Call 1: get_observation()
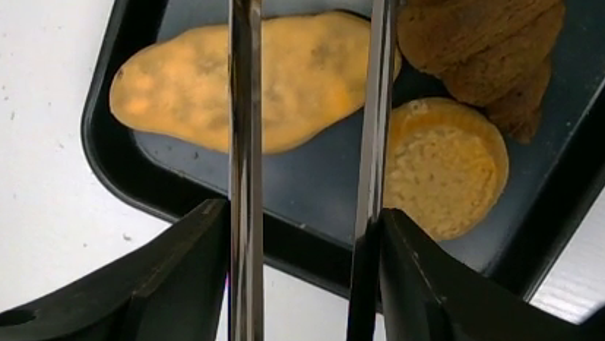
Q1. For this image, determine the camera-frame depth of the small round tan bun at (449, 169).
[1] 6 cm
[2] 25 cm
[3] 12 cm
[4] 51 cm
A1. [2]

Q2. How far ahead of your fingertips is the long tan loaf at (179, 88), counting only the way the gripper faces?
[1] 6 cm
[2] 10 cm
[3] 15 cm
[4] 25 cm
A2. [2]

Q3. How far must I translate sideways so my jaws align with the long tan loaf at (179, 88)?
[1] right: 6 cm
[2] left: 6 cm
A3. [2]

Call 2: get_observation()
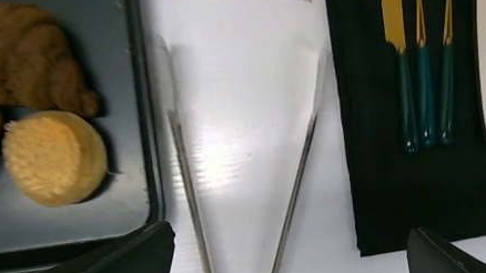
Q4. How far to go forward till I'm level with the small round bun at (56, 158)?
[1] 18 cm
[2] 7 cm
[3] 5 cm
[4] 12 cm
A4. [4]

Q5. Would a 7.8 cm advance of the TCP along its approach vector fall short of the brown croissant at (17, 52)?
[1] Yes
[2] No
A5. [1]

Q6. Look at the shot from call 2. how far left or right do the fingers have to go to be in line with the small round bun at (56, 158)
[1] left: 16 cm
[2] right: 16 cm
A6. [1]

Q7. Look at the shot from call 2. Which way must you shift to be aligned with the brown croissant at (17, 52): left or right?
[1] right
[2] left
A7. [2]

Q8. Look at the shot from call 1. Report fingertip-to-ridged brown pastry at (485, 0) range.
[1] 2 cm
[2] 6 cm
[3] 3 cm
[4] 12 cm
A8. [4]

